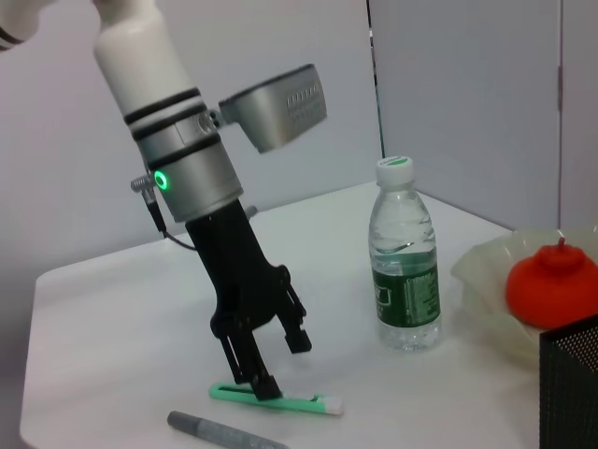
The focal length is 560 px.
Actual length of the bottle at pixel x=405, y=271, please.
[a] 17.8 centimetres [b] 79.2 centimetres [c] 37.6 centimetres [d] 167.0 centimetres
[a] 17.8 centimetres

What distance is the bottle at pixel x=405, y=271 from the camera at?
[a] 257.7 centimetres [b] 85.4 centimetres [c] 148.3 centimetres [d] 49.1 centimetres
[d] 49.1 centimetres

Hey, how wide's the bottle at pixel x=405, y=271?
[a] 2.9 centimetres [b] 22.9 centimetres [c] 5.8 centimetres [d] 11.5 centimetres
[c] 5.8 centimetres

